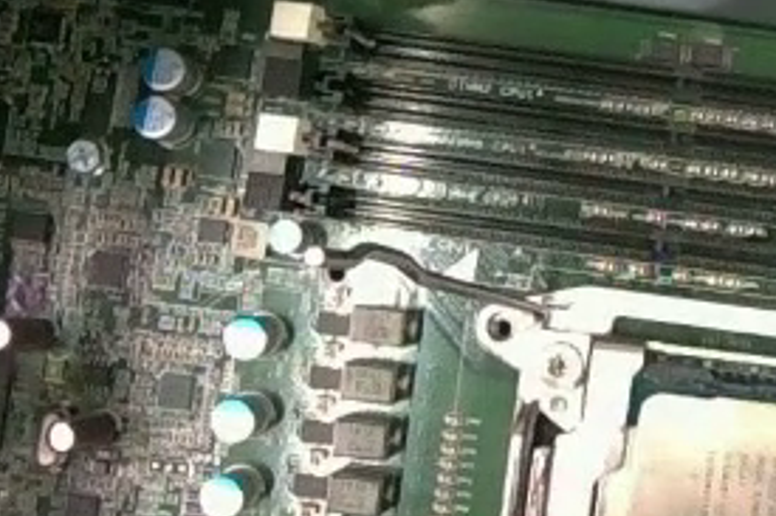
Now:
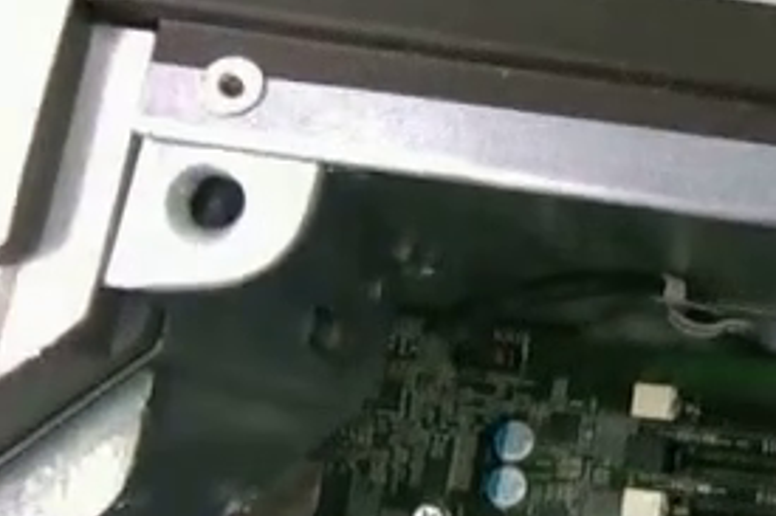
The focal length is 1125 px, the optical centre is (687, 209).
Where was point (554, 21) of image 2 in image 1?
moved
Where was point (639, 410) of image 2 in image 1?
[277, 30]
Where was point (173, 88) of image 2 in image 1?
out of view
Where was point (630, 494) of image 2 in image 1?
[266, 120]
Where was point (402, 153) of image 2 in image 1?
out of view
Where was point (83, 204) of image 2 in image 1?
out of view
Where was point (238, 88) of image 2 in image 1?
out of view
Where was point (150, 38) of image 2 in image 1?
out of view
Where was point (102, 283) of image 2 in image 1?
out of view
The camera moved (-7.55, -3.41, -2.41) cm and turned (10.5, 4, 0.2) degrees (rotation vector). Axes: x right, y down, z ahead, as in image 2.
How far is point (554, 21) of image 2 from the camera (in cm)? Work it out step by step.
In image 1: it moved, so can't triangulate
Depth by eye ≈ 9.2 cm
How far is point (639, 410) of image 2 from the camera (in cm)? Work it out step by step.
In image 1: (277, 30)
Lens distortion: small
With the camera's turn undone = (277, 30) rotated by (-10.5, -4, -0.2) degrees = (191, 237)
Parallax in x = 191 − 639 = -448 px
Pixels from centre = 191 − 687 = -496 px
Depth = (focal length × move right − pixels from centre × move ahead) / parallax = (1125 × (-7.55) − (-496) × (-2.41)) / (-448) = (-8493.75 − 1195.36) / (-448) = -9689.11 / (-448) = 21.6 cm
